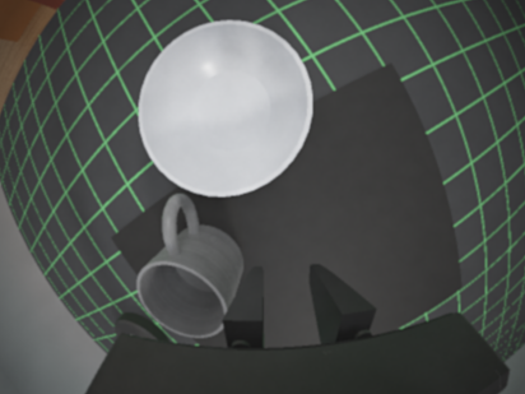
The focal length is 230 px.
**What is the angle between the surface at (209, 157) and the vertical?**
Around 50 deg.

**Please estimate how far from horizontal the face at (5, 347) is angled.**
Around 90 deg.

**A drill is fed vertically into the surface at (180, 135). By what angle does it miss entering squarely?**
Around 44 deg.

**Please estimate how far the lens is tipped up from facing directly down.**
Around 16 deg.

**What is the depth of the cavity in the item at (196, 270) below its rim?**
Around 2.5 in.

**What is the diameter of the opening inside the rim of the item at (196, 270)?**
Around 2.8 in.

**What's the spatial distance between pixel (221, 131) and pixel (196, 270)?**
Around 4.3 in.

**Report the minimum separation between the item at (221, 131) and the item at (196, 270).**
Around 0.3 in.

